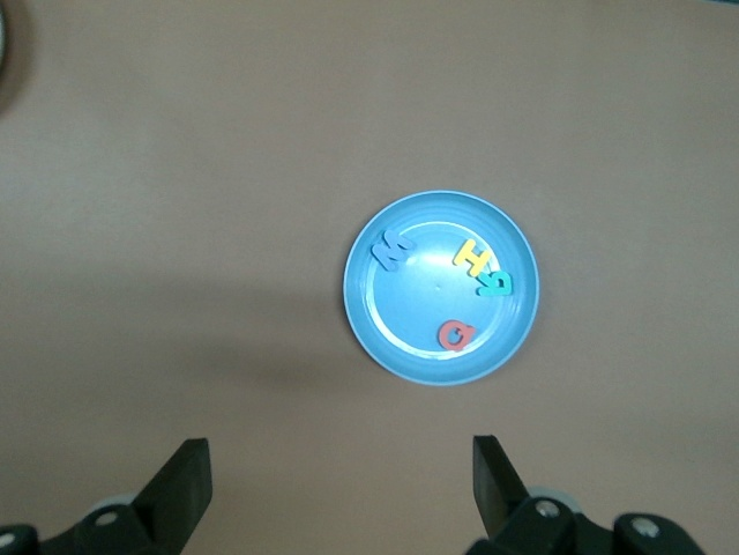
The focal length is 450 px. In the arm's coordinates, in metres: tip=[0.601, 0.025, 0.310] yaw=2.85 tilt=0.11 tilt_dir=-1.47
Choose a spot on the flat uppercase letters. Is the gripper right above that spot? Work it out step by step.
Flat uppercase letters: pixel (498, 285)
Spot straight below the gripper: (370, 331)
Offset right in the image ≈ 0.136 m
Offset up in the image ≈ 0.047 m
Image right, in the arm's axes = (cos(yaw), sin(yaw)) = (cos(2.85), sin(2.85)) = (-0.958, 0.287)
Image up, in the arm's axes = (-sin(yaw), cos(yaw)) = (-0.287, -0.958)
Move = offset right × image right + offset up × image up = 0.136 × (-0.958, 0.287) + 0.047 × (-0.287, -0.958) = (-0.144, -0.006) m
Target = tip + move = (0.601, 0.025) + (-0.144, -0.006) = (0.457, 0.019) m
Distance to move = √((-0.144)² + (-0.006)²) = 0.144 m
Lined up (within 0.02 m)? 0.144 ≥ 0.02, so no
